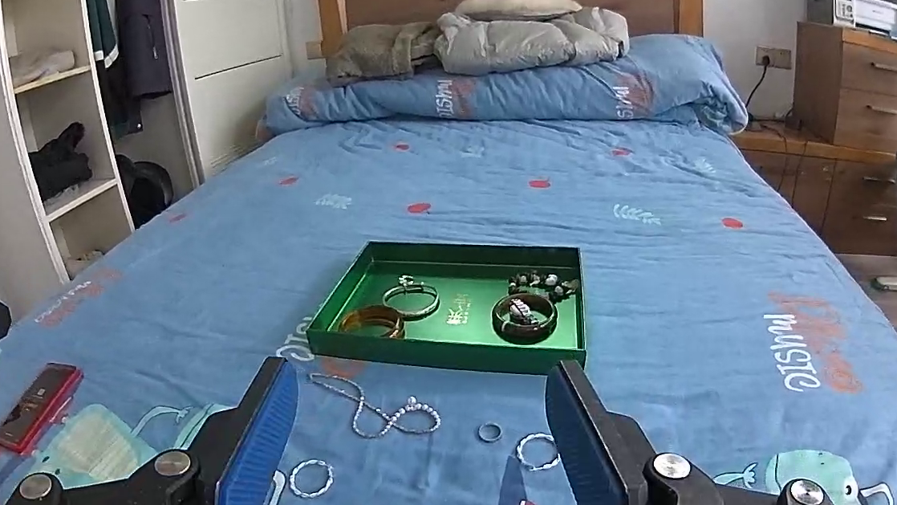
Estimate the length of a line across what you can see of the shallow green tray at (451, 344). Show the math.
Actual size: about 31.4 cm
Edge pixels: (322, 302), (583, 312)
Size in pixels = sqrt((583 - 322)^2 + (312 - 302)^2) = 261 px
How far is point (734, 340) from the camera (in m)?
0.473
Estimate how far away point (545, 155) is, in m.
1.123
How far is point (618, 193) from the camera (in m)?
0.886
